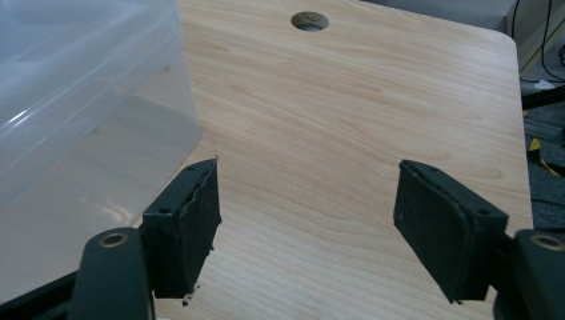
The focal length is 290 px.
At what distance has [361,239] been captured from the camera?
20.4 cm

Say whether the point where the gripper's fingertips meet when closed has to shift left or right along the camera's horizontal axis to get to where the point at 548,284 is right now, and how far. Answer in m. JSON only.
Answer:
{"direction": "right", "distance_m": 0.038}

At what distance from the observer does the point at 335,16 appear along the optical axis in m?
0.385

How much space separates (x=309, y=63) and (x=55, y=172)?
0.259 meters

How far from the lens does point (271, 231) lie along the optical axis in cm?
20.6

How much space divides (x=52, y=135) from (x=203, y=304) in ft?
0.405

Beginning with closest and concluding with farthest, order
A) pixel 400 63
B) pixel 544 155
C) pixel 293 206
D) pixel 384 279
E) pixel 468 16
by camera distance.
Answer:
1. pixel 384 279
2. pixel 293 206
3. pixel 400 63
4. pixel 544 155
5. pixel 468 16

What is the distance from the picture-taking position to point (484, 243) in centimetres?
6.6

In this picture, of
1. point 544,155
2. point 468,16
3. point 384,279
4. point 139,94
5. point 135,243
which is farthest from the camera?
point 468,16

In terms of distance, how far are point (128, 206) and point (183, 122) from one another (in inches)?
2.83

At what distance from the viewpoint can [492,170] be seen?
24.2 cm

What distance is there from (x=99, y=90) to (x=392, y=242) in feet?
0.658

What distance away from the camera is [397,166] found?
9.55 inches

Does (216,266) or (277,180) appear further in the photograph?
(277,180)

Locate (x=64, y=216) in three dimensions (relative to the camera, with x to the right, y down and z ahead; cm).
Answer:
(-11.6, 3.0, 15.3)

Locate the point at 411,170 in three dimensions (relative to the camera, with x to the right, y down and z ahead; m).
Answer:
(0.041, 0.003, 0.092)

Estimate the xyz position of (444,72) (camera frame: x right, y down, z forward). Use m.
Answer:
(0.180, -0.097, 0.319)

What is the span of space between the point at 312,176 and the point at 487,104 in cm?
20.3

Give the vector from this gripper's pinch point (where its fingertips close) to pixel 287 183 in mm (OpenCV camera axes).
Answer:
(-5, 12, 118)

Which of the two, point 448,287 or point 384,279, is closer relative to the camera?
point 448,287

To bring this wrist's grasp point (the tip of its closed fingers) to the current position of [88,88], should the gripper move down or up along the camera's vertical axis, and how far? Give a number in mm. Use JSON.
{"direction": "up", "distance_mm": 40}

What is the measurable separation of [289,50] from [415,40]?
157 millimetres

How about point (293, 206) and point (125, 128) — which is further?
point (293, 206)

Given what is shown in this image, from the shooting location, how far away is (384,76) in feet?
1.027

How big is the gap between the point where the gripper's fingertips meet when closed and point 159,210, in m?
0.059

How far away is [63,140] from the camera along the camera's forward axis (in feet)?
0.430

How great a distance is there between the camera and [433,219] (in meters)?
0.080
